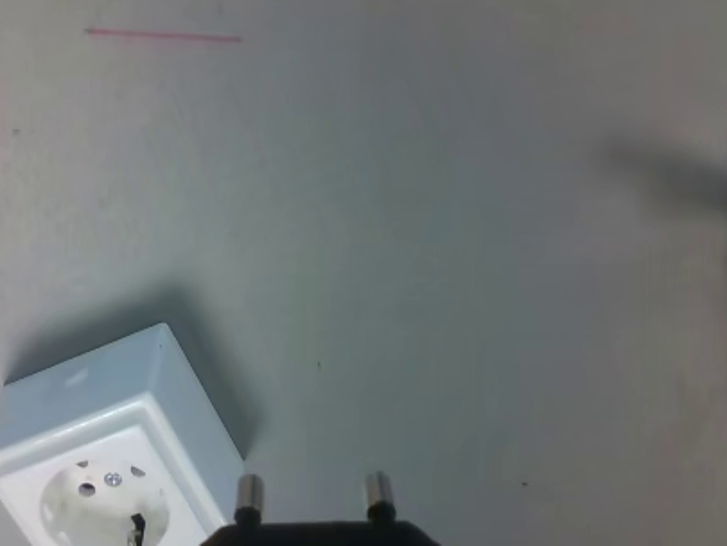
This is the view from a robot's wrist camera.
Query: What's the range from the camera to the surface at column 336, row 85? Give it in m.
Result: Its depth is about 0.332 metres.
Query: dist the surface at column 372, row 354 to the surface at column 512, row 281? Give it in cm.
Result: Approximately 5.2 centimetres.
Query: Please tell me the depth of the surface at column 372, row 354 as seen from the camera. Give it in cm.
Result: 37.0 centimetres or so.
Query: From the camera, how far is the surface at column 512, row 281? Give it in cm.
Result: Maybe 36.2 centimetres.
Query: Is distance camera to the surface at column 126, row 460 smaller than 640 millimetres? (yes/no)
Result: Yes
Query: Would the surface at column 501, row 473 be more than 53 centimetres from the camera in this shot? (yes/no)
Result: No
